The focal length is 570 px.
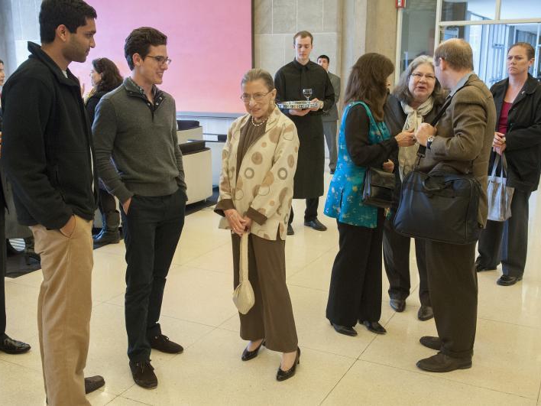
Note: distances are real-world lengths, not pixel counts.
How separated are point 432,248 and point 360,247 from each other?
0.45 m

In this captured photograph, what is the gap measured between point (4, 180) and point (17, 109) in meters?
1.08

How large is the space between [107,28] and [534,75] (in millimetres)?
7448

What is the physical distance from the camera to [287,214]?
2748mm

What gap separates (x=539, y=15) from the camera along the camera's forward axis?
8780mm

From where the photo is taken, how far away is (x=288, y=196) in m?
2.75

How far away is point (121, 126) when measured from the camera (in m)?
2.61

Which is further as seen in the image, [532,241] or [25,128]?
[532,241]

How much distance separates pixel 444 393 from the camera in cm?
273

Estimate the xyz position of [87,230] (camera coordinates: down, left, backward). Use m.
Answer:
(0.11, 0.74, -2.28)

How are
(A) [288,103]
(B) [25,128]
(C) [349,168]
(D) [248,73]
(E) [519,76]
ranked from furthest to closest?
(A) [288,103], (E) [519,76], (C) [349,168], (D) [248,73], (B) [25,128]

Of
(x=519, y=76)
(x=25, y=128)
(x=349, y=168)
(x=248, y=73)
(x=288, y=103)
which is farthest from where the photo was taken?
(x=288, y=103)

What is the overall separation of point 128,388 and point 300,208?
4.06 m

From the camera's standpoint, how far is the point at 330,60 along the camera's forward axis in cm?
879

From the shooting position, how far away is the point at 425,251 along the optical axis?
9.62ft

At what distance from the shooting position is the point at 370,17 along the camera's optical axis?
8808mm

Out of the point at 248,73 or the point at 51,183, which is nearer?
the point at 51,183

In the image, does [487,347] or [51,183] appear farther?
[487,347]

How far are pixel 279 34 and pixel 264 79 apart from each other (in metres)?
6.79

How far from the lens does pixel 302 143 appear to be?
5298 mm

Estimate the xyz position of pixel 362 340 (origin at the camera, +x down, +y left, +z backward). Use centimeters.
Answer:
(80, -53, -329)

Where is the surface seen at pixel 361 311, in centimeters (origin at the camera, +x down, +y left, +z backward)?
(65, -55, -340)

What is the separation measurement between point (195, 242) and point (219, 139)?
9.17 feet
